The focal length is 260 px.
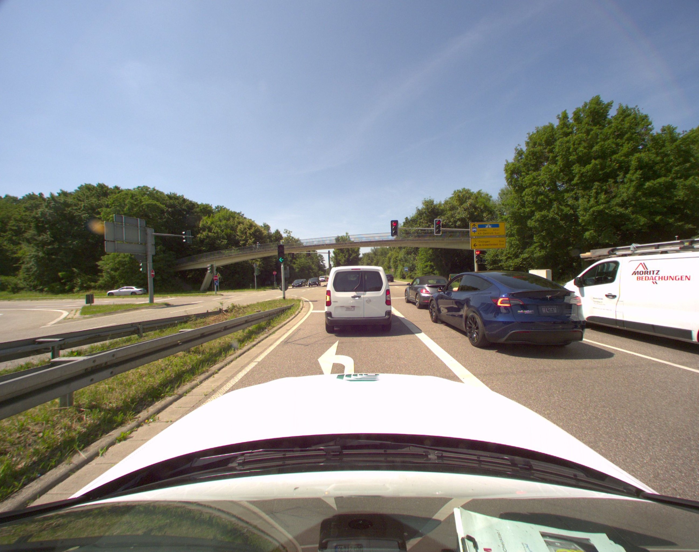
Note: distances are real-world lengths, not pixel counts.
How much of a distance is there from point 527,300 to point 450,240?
103 ft

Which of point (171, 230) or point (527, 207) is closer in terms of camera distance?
point (527, 207)

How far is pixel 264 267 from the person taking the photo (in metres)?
60.4

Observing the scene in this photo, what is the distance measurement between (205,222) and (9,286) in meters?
34.3

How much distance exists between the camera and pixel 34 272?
4512 cm

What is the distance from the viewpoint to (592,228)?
60.2ft

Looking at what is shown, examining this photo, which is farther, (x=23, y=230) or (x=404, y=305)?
(x=23, y=230)

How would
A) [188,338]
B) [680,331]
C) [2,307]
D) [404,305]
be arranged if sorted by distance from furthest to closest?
[2,307]
[404,305]
[680,331]
[188,338]

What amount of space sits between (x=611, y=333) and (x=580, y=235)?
1789cm

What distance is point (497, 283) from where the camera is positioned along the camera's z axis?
5242 mm

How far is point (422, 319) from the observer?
8.84 m

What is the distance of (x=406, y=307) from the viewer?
1223 cm

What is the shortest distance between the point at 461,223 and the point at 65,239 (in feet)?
218

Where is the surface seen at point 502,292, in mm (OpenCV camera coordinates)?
(2788, 336, 4942)

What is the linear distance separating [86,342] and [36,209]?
7288 centimetres

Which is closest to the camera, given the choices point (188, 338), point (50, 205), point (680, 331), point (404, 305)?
point (188, 338)

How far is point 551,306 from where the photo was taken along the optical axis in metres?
4.70

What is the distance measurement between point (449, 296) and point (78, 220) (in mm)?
63914

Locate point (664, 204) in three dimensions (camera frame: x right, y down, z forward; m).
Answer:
(18.54, -4.15, 15.62)

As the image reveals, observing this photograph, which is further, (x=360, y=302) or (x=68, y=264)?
(x=68, y=264)

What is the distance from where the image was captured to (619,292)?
6.05 m

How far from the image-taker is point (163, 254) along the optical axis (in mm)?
46879

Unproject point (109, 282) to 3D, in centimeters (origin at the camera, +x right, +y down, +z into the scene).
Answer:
(-4078, 134, 4364)
